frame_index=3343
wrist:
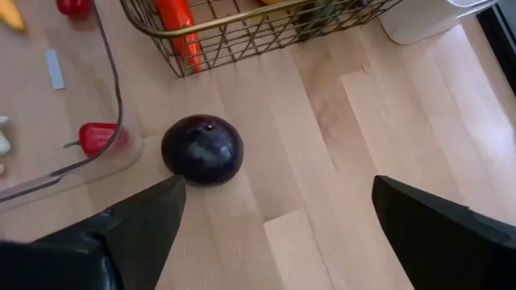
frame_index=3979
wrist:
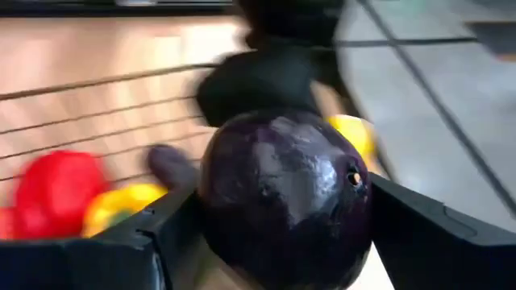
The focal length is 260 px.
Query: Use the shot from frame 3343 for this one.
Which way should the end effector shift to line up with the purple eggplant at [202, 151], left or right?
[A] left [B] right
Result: A
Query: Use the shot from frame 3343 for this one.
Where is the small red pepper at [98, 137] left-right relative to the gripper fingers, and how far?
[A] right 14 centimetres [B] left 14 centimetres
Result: B
